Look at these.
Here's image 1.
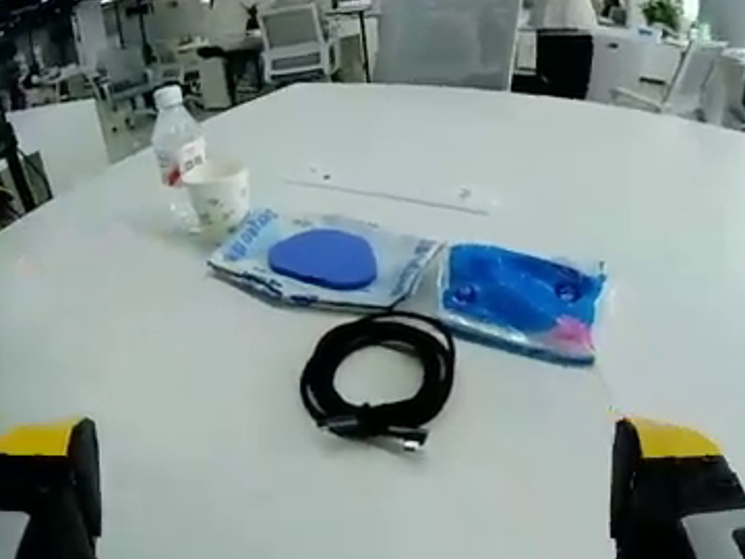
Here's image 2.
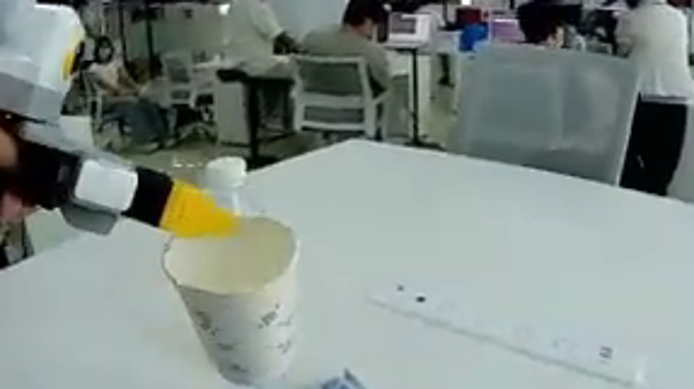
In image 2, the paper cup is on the left.
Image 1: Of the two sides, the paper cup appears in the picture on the left.
